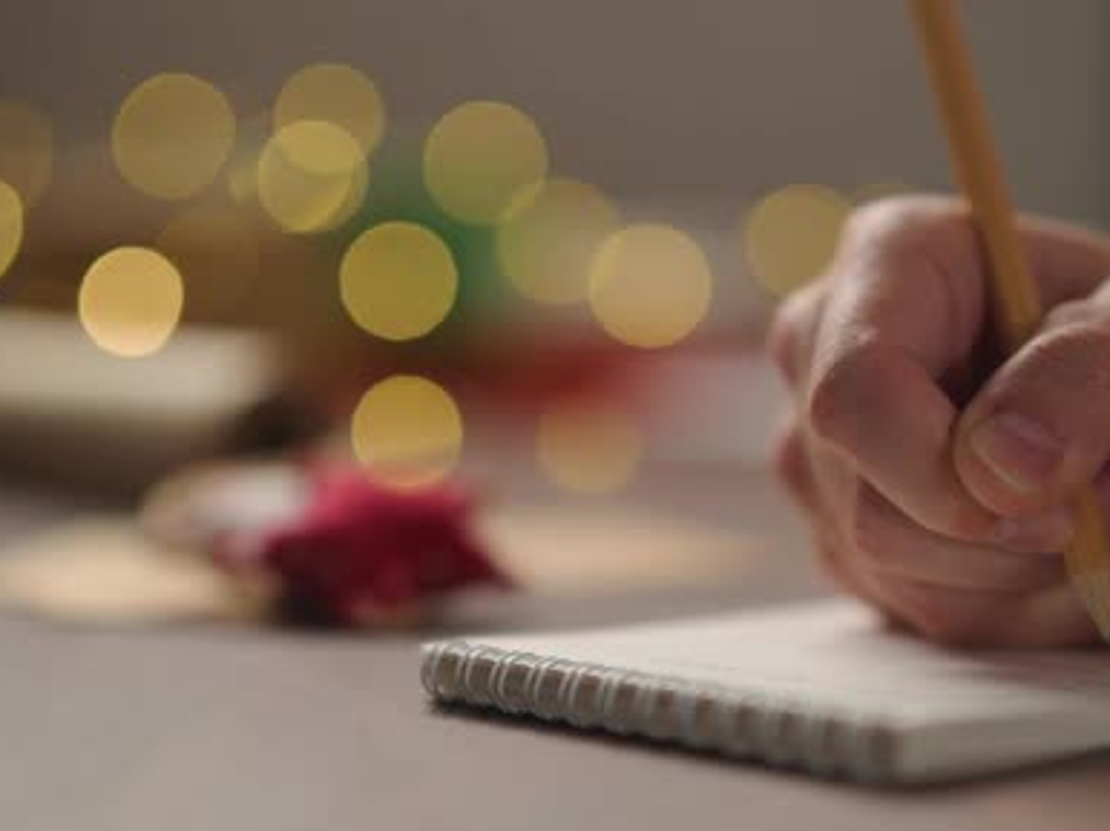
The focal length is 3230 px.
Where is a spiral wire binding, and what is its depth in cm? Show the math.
Pixel: (659, 711)
Edge pixels: (424, 665), (895, 751)
Span in the image = √((895 − 424)² + (751 − 665)²) = 479 px
True span ≈ 9.1 cm
Depth = focal length × true span / span in the image = 3230 × 9.1 / 479 = 61.4 cm
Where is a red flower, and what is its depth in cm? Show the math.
Pixel: (375, 550)
Edge pixels: (248, 562), (478, 542)
Span in the image = √((478 − 248)² + (562 − 542)²) = 231 px
True span ≈ 5.9 cm
Depth = focal length × true span / span in the image = 3230 × 5.9 / 231 = 82.5 cm
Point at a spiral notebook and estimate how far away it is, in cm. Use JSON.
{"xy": [826, 694], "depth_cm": 60.9}
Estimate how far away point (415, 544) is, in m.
0.818
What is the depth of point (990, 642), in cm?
68.9
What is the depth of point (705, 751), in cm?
61.0
